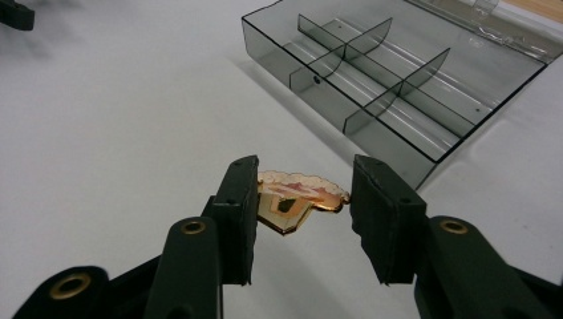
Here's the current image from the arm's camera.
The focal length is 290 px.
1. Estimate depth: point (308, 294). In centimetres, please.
15.8 centimeters
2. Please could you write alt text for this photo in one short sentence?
Black gripper jaws around a small gold-edged item, with a clear divided tray on a white surface behind.
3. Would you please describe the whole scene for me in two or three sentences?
A black two-fingered gripper is positioned around a small, gold-edged item with pink and cream colouring, above a plain white surface. Behind it, towards the upper right, is a transparent grey plastic tray split into compartments by thin dividers.
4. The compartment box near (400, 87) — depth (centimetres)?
21.7 centimeters
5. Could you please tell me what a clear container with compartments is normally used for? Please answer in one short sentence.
It is normally used for sorting and storing small items separately.
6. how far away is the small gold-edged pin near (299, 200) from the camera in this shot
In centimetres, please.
9.3 centimeters
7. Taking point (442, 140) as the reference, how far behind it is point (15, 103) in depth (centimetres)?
3.8 centimeters
